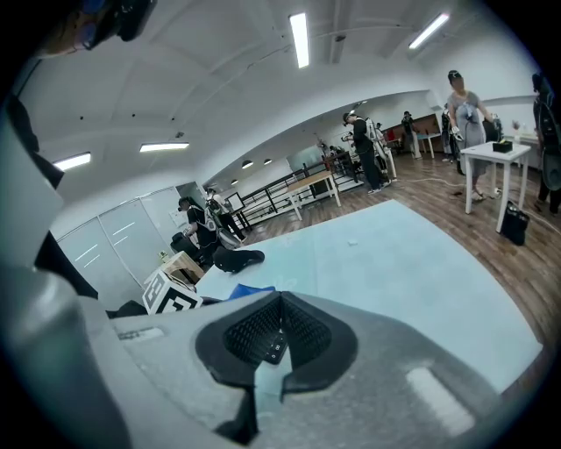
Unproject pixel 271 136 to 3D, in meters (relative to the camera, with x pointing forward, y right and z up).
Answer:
(3.116, -0.286, 2.376)

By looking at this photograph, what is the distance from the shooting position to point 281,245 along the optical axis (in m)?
0.703

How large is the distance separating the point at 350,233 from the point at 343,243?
0.220ft

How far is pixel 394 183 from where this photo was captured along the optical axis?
7.872 feet

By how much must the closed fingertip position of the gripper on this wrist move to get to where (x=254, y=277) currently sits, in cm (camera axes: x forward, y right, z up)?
(43.5, -11.1, -17.1)

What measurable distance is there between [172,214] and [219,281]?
3481mm

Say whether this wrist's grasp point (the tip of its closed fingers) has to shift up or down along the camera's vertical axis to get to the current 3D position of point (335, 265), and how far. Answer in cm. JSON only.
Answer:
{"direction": "down", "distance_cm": 7.7}

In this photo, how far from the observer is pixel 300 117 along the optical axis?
2.810 m

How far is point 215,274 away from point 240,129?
3894mm

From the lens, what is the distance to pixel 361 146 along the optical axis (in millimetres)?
2159

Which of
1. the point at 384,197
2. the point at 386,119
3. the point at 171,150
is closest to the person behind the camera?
the point at 384,197

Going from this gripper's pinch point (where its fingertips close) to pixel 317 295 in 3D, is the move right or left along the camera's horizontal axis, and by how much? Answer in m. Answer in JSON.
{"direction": "right", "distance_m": 0.106}

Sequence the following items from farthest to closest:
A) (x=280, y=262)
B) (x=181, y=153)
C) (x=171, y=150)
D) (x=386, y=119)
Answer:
(x=386, y=119) > (x=181, y=153) > (x=171, y=150) > (x=280, y=262)

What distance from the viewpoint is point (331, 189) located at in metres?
3.613

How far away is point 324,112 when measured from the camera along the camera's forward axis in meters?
2.656

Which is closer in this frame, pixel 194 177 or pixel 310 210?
pixel 310 210

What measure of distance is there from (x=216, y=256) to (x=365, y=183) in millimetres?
3902

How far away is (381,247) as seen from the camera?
14.39 inches

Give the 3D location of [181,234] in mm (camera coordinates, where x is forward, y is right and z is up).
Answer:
(2721, -2398, -213)

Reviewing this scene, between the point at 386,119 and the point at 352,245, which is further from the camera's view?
the point at 386,119

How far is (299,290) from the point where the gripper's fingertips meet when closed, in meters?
0.317

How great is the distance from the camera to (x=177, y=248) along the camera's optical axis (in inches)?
102.20

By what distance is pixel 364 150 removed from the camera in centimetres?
216.9

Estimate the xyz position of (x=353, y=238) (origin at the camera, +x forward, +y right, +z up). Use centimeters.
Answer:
(47.6, 27.9, -5.2)

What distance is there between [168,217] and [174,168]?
5.239ft

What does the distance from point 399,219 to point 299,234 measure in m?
0.478

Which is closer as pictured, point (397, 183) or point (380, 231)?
point (380, 231)
